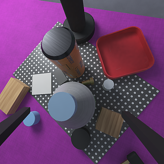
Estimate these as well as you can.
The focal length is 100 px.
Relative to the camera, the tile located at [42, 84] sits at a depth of 27 centimetres.
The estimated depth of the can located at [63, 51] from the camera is 14 centimetres.
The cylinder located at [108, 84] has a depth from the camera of 22 centimetres.
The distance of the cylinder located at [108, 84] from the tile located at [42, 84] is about 18 centimetres.
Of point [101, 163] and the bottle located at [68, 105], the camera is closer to the bottle located at [68, 105].
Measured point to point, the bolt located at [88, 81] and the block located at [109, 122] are 10 centimetres apart.
